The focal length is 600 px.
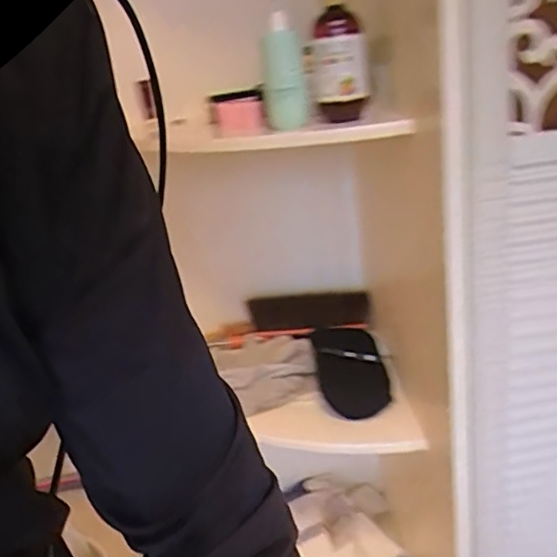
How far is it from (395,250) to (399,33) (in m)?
0.592

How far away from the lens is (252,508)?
0.916 feet

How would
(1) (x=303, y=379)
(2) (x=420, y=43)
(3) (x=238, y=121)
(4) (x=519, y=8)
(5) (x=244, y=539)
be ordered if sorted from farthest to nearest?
(1) (x=303, y=379) → (3) (x=238, y=121) → (2) (x=420, y=43) → (4) (x=519, y=8) → (5) (x=244, y=539)

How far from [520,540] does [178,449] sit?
85.2 cm

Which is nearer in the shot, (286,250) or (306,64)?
(306,64)

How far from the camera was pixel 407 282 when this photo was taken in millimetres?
1377

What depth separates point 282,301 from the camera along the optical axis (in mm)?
1290

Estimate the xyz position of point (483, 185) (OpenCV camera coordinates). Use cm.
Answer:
(24.6, -11.1, 71.1)

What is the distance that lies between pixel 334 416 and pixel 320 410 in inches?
1.14

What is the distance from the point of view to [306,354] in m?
1.196

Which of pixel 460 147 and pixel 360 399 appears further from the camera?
pixel 360 399

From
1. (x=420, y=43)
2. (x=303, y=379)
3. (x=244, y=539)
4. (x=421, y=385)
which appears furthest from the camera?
(x=421, y=385)

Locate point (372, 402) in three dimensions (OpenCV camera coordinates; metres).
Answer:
(0.166, 0.217, 1.045)

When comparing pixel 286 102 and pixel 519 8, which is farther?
pixel 286 102

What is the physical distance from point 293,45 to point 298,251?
1.602ft

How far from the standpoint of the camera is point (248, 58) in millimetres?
929

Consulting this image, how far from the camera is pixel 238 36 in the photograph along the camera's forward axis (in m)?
0.945

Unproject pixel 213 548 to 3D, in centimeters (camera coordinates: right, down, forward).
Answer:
(-2.9, 12.3, 27.4)

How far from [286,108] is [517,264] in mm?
388

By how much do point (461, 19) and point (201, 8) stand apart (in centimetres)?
53.0

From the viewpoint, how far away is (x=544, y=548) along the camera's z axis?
94.7cm

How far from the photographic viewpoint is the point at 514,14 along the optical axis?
650mm

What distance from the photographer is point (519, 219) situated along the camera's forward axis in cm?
72.9
